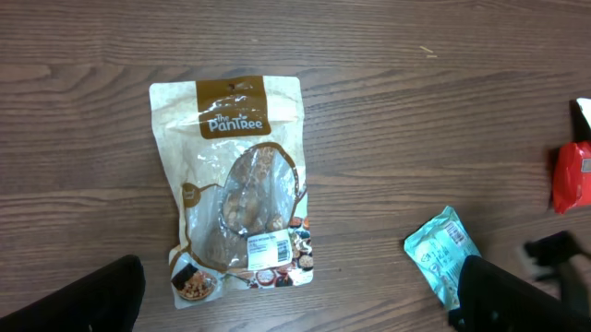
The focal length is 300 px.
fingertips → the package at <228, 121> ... 22.6 cm
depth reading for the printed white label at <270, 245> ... 31.5 cm
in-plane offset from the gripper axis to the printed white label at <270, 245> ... left: 2.8 cm, then down: 14.1 cm
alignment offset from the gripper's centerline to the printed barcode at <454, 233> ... right: 20.0 cm, then down: 17.0 cm
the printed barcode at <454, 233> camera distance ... 37.8 cm
